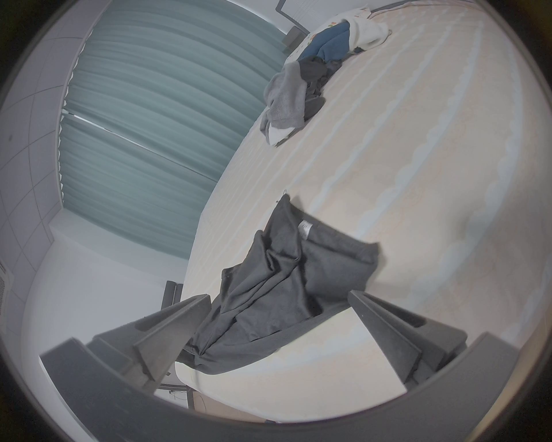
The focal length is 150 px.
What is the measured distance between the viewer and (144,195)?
4.930 feet

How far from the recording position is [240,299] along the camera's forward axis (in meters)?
0.206

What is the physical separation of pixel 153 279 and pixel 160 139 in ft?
6.525

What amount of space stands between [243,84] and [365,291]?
5.592 ft

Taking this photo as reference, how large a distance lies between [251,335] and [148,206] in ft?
7.308

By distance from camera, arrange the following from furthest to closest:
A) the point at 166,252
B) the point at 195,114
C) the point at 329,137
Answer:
the point at 166,252
the point at 195,114
the point at 329,137

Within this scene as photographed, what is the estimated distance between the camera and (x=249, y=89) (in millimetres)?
1130

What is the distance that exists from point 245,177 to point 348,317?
514 millimetres

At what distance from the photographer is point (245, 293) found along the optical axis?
0.204m

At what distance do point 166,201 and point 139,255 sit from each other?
114.0cm

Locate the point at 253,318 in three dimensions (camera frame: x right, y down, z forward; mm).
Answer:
(-30, 131, 179)

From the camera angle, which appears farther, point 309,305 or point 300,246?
point 300,246

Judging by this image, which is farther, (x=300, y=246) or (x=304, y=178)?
(x=304, y=178)

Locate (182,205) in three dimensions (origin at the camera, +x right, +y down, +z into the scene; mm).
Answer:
(-1207, -208, 1749)

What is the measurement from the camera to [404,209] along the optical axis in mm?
102

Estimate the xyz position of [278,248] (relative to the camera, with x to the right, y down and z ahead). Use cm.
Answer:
(0.4, 3.7, 19.9)

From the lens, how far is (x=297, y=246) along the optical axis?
171 mm

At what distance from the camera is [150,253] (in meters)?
2.009

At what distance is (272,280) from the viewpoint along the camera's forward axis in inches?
6.94

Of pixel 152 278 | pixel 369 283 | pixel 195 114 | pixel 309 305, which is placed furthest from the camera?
pixel 152 278

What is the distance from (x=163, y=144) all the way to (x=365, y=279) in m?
1.904

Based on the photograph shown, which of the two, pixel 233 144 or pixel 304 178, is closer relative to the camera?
pixel 304 178

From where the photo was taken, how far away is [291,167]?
284 mm
